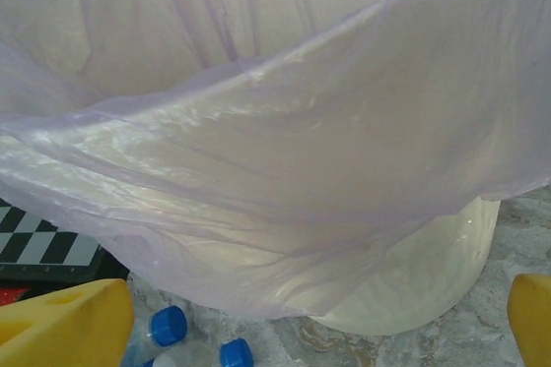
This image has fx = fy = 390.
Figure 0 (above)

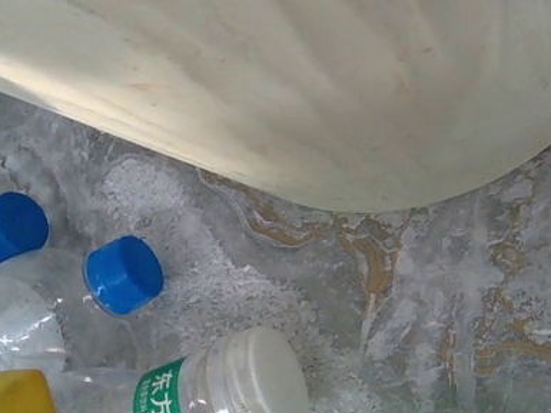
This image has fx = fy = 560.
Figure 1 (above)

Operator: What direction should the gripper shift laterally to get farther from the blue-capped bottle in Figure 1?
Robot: right
